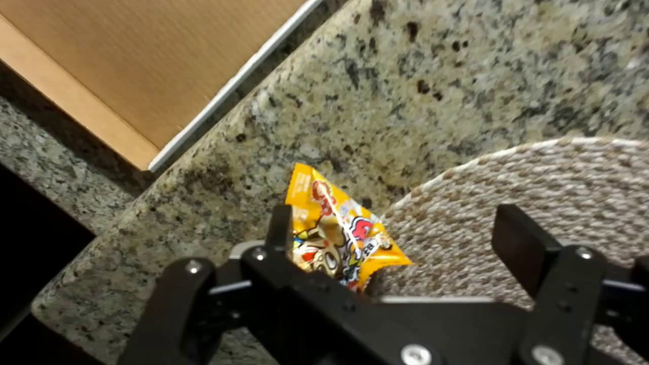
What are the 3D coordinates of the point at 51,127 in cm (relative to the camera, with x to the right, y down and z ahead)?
(-28.4, -5.8, 38.5)

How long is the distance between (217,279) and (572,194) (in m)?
0.257

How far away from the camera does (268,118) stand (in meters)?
0.250

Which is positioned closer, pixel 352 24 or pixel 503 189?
pixel 352 24

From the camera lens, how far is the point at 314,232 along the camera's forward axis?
256 mm

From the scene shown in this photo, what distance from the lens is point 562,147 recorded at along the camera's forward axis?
0.817 feet

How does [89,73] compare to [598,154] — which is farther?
[89,73]

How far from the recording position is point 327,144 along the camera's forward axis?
0.841 feet

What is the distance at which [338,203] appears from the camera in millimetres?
252

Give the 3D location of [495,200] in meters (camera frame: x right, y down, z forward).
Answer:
(0.120, 0.012, 0.266)

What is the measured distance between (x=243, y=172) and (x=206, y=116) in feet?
0.345

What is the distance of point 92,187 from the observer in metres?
0.413

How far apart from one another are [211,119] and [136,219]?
12.6cm

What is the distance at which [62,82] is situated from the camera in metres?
0.346

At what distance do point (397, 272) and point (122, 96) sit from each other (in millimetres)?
308

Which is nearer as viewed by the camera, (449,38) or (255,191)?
(449,38)

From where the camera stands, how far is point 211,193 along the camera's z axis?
277 mm
